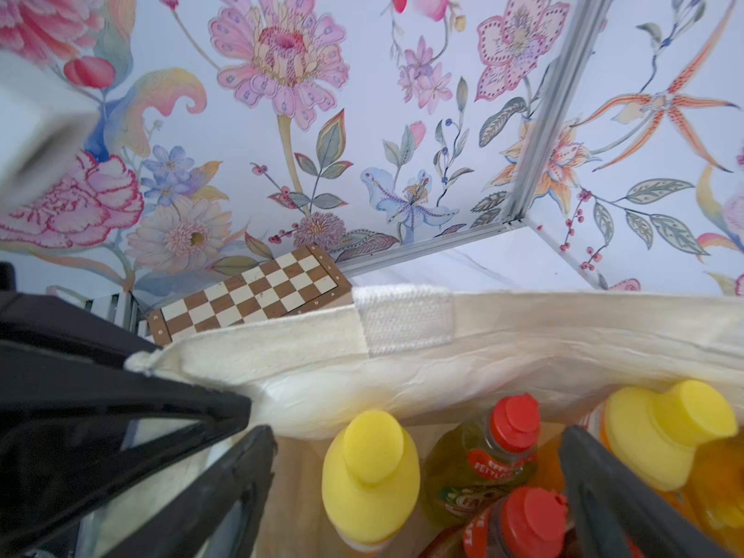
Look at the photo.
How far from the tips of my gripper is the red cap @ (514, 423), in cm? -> about 11.9 centimeters
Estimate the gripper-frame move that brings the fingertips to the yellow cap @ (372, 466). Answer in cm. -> 1.9 centimeters left, 4.1 centimeters down and 2.0 centimeters forward
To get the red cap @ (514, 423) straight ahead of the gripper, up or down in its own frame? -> down
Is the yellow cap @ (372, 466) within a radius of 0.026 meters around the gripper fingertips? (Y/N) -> N
